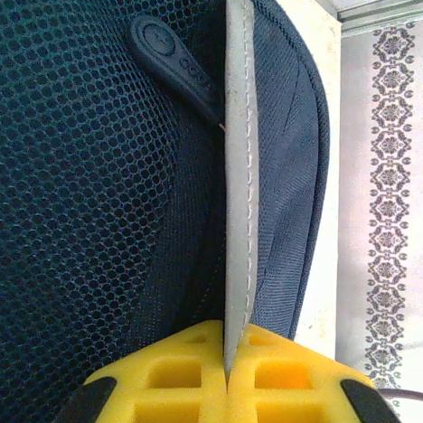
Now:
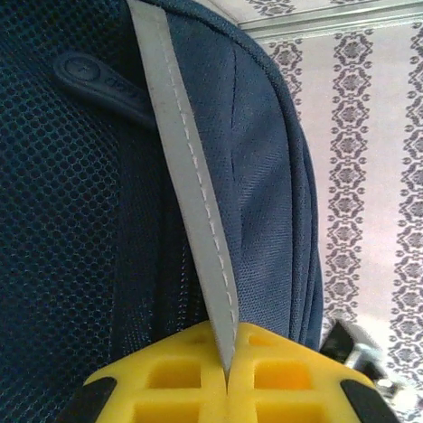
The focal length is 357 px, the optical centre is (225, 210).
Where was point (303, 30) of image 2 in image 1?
[417, 11]
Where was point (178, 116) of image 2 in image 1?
moved
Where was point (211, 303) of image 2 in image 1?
moved
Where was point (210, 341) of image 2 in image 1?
on the gripper
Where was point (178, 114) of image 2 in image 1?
moved
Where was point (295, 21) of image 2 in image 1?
[407, 1]
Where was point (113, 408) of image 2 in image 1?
on the gripper
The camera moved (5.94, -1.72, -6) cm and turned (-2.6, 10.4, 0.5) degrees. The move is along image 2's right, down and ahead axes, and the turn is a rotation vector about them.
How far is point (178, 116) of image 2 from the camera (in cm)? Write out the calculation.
Match in image 1: it moved, so can't triangulate
Depth by eye ≈ 8.5 cm
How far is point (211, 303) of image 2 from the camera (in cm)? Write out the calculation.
Match in image 1: it moved, so can't triangulate
Depth by eye ≈ 7.5 cm
